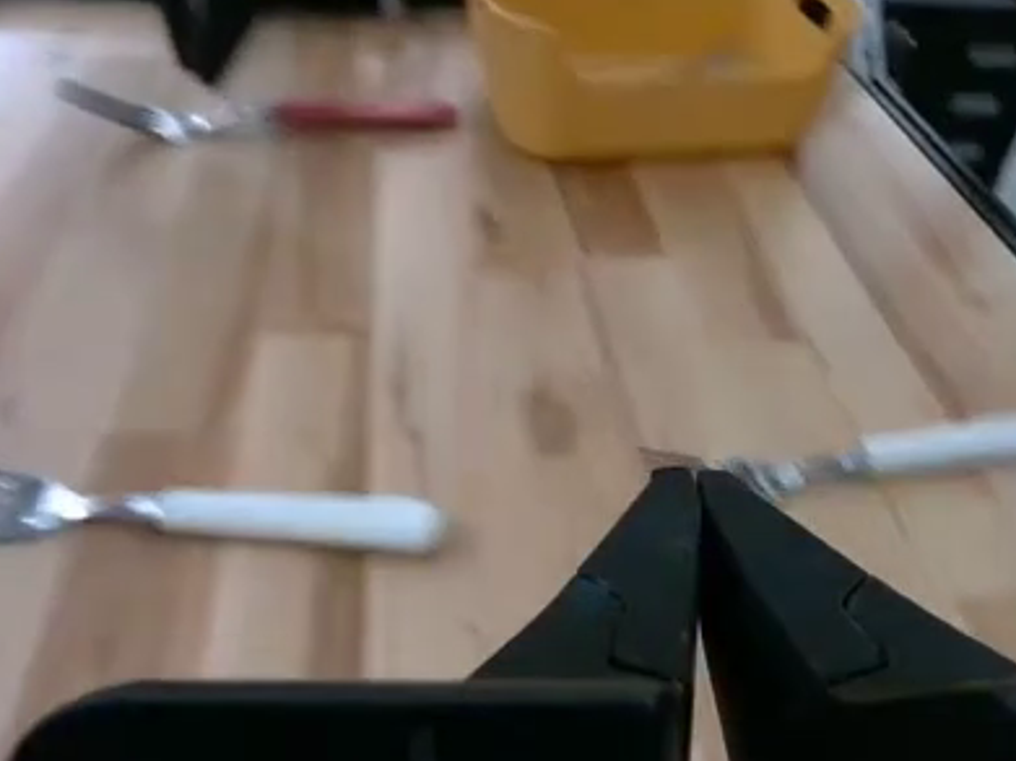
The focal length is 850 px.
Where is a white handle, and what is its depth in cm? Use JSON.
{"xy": [367, 523], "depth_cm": 25.9}
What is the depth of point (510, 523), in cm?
27.4
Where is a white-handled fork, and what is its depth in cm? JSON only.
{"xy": [3, 507], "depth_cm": 25.7}
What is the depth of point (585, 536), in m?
0.27
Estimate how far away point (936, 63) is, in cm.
68.5
